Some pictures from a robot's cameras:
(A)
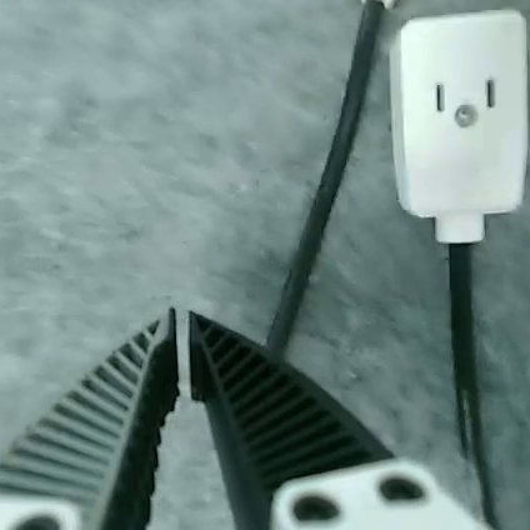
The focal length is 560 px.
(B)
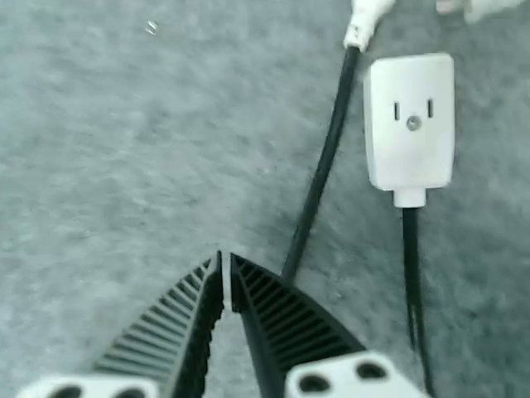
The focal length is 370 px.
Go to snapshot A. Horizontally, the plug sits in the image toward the right.
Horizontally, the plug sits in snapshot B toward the right.
